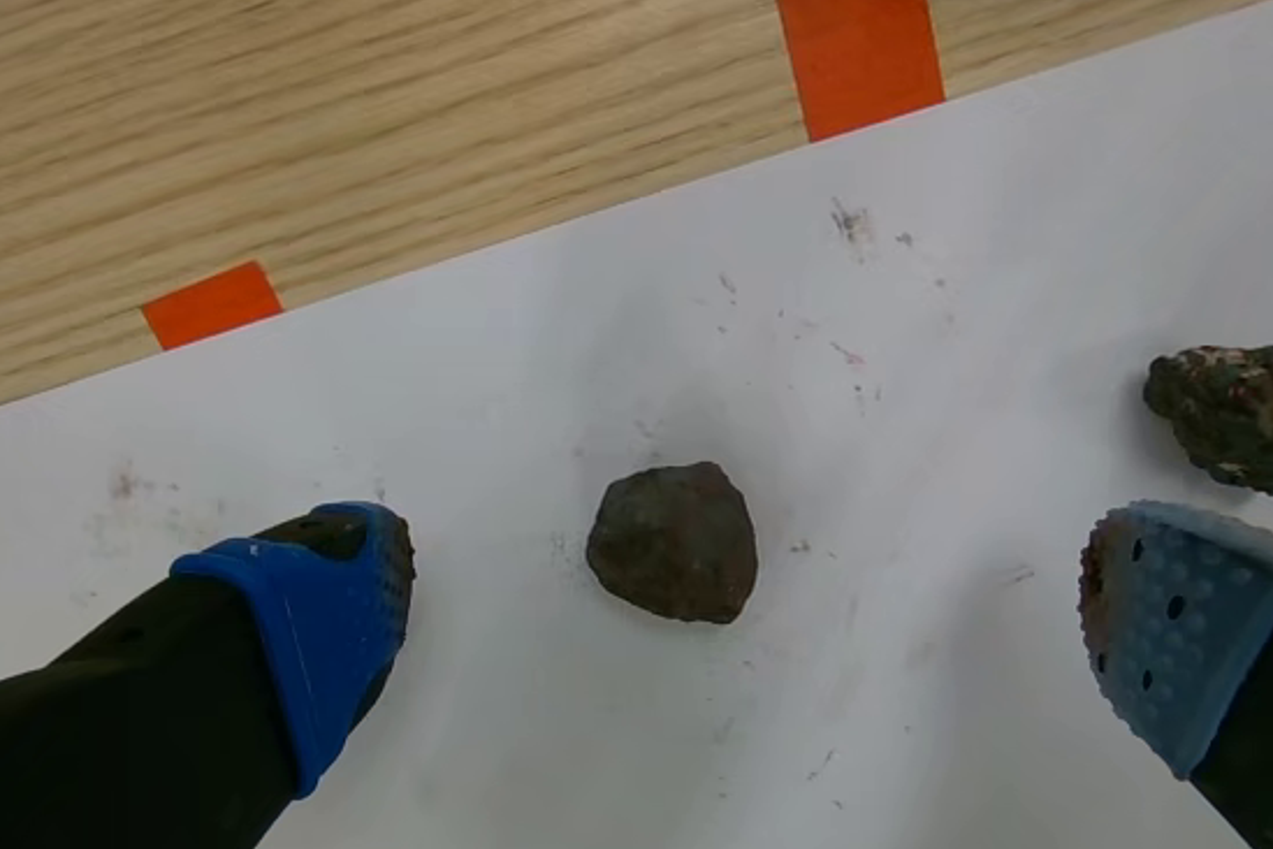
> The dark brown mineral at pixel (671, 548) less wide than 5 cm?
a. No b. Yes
b
